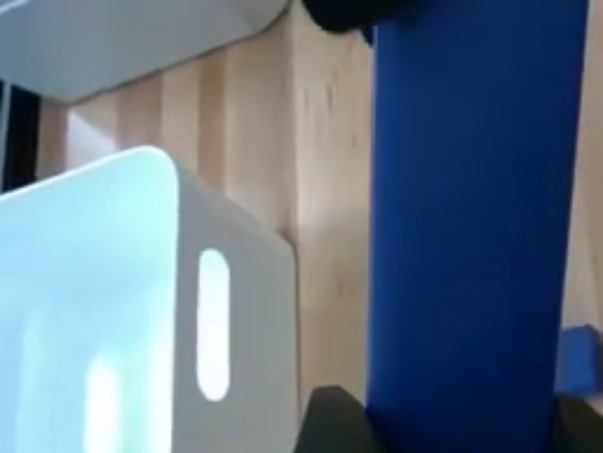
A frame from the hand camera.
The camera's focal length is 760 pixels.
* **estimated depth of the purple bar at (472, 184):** 3 inches
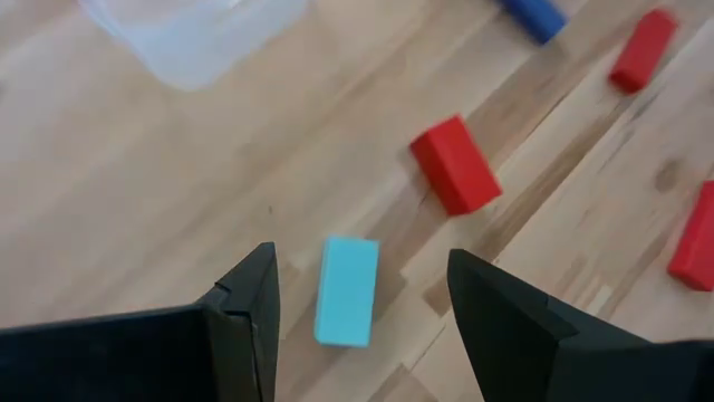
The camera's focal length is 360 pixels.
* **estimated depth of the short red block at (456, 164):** 9 inches
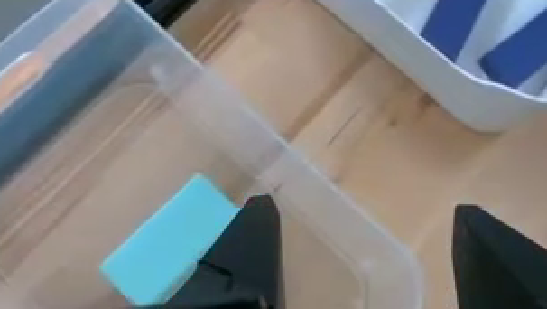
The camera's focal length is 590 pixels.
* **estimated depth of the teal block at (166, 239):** 11 inches
